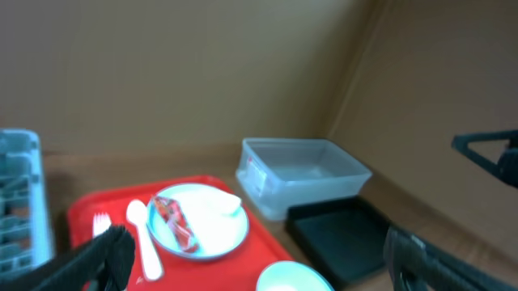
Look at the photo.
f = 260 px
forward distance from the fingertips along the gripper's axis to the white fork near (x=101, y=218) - 263 mm
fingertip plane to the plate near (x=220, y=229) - 300 mm
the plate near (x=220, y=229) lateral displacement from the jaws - left 73 mm
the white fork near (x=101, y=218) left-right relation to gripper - left
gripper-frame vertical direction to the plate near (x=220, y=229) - down
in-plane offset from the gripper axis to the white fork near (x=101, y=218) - left 262 mm, then down 225 mm
